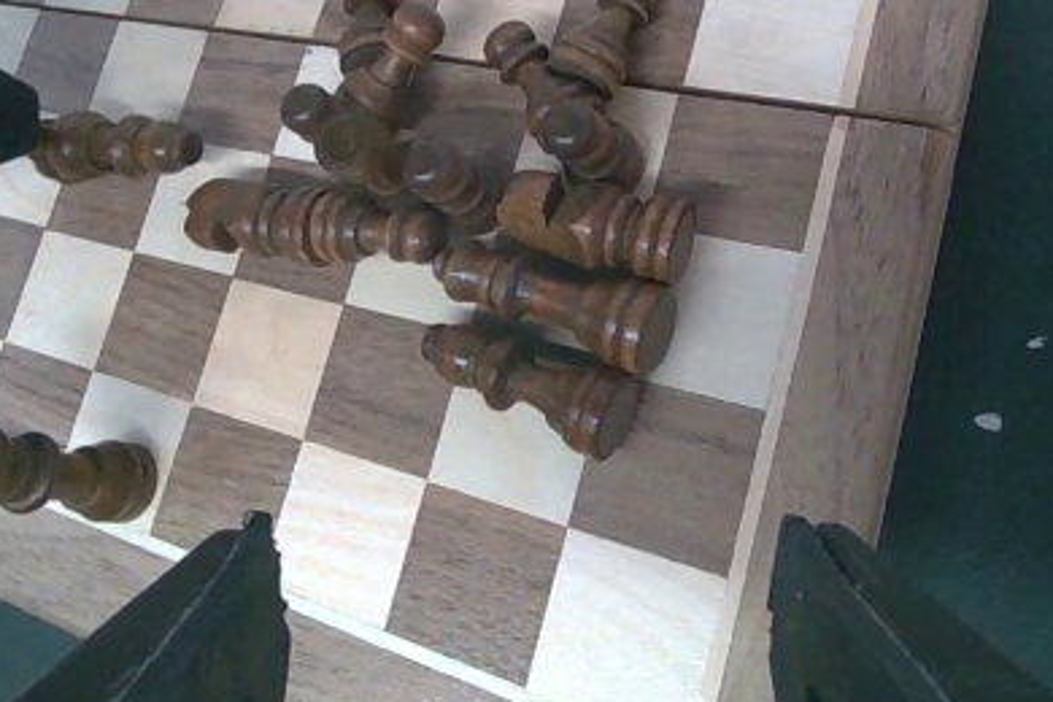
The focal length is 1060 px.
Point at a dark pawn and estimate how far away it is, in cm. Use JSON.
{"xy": [589, 403], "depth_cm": 18.7}
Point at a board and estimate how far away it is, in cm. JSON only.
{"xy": [527, 622], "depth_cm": 19.6}
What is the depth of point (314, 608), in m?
0.21
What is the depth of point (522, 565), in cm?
19.9
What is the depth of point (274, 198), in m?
0.23
